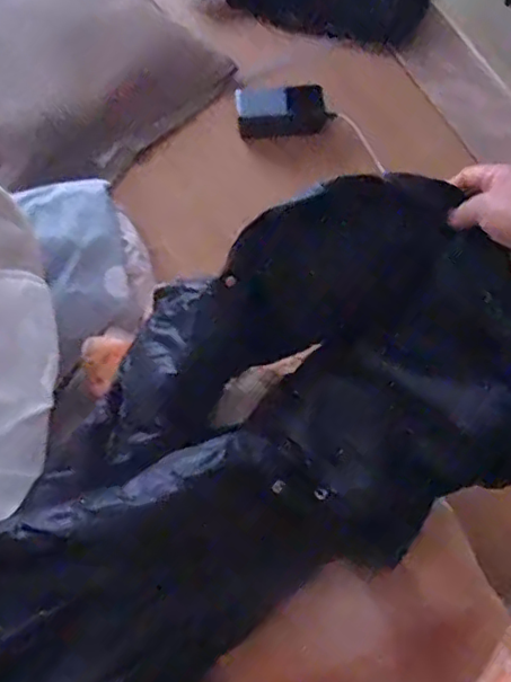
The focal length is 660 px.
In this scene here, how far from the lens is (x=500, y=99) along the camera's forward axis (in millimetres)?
996

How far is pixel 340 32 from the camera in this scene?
1.040 meters

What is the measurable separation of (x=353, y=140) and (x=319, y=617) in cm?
67.4

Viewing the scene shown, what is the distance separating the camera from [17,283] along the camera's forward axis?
724 millimetres

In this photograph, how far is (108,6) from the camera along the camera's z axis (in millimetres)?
998

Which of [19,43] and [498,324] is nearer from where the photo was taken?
[498,324]

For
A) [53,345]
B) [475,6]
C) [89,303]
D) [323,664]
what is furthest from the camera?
[475,6]

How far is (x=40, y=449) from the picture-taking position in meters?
0.680

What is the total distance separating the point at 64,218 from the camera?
88.1 cm

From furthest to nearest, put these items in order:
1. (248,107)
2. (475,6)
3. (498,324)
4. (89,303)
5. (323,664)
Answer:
(475,6), (248,107), (89,303), (323,664), (498,324)

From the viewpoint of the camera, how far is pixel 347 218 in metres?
0.538

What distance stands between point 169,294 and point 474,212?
1.023ft

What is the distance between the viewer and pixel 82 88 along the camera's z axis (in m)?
0.993

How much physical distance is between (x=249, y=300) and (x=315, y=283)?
0.062m

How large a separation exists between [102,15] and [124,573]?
0.811 m

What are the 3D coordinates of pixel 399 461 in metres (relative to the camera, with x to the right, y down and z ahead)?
(0.125, 0.105, 0.566)

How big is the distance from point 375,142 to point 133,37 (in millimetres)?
397

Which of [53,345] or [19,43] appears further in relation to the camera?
[19,43]

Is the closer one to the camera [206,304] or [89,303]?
[206,304]

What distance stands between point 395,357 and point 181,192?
567 mm

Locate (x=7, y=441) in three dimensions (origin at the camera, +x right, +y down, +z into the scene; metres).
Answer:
(-0.245, 0.099, 0.666)

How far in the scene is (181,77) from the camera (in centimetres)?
102.8

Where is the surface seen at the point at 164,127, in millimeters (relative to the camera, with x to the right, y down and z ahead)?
(-139, -327, 1024)
